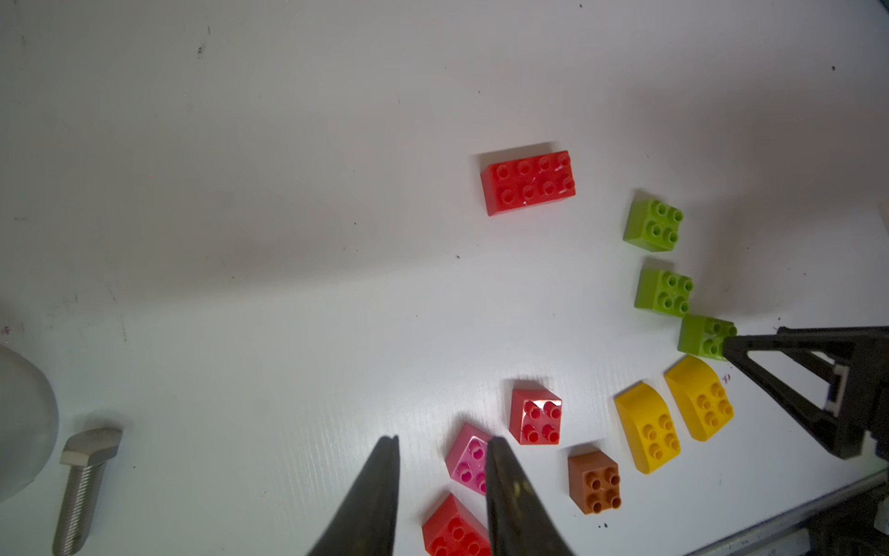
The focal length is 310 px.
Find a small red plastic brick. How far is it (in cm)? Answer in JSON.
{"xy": [535, 180], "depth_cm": 22.7}
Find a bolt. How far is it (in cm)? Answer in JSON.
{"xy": [90, 446], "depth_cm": 17.5}
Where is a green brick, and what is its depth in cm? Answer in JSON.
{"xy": [653, 223], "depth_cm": 24.2}
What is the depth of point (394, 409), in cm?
22.5
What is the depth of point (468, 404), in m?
0.236
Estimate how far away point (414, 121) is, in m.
0.226
